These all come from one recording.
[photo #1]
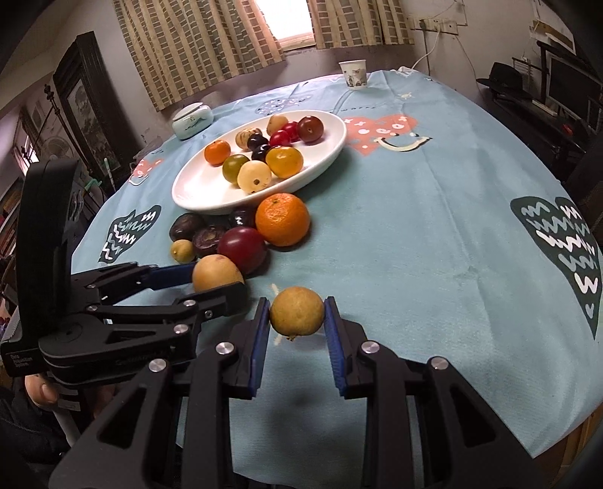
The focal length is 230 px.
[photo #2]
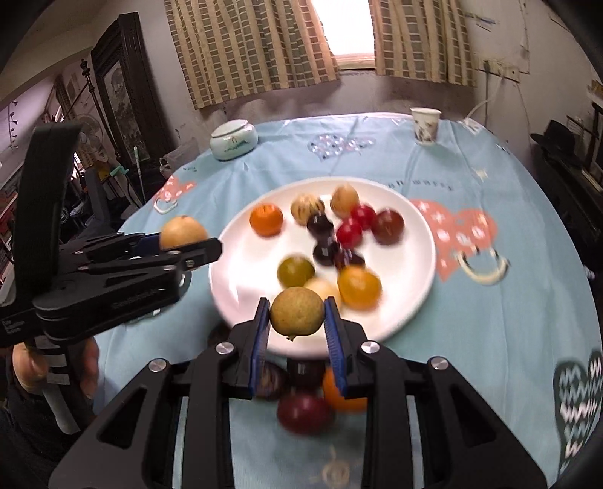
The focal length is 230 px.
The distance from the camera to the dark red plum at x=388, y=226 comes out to 24 cm.
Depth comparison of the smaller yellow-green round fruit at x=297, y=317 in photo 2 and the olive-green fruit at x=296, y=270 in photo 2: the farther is the olive-green fruit.
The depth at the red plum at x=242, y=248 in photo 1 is 17 cm.
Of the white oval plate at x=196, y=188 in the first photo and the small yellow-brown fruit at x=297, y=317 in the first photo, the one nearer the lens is the small yellow-brown fruit.
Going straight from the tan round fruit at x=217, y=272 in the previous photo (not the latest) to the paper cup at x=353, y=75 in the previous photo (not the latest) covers 58 cm.
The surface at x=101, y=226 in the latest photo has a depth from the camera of 148 cm.
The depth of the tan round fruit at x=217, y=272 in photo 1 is 16 cm.
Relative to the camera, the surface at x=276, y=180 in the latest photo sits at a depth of 43 cm.
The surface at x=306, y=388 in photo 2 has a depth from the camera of 16 cm.
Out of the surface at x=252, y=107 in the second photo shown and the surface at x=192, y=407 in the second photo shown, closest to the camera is the surface at x=192, y=407 in the second photo shown.
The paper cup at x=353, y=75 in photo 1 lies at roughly 46 cm from the camera.
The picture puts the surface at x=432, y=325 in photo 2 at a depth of 19 cm.
